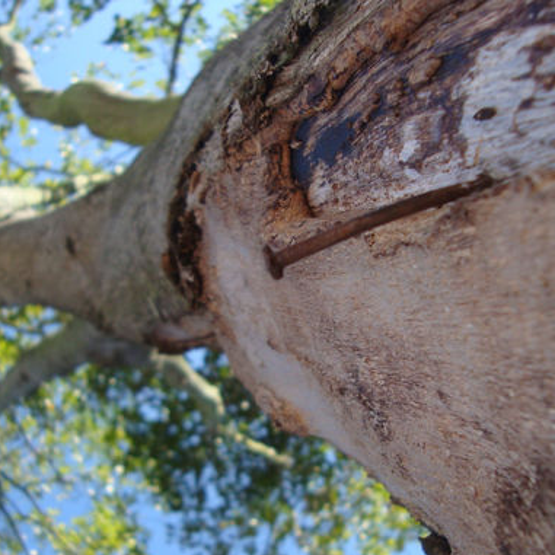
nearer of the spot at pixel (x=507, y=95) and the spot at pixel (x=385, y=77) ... the spot at pixel (x=507, y=95)
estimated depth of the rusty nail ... 19.9cm
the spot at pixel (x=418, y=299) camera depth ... 18.8cm
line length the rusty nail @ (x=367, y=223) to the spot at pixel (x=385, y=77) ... 3.7cm
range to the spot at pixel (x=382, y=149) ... 18.5cm
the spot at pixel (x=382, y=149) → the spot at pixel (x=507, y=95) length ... 3.8cm
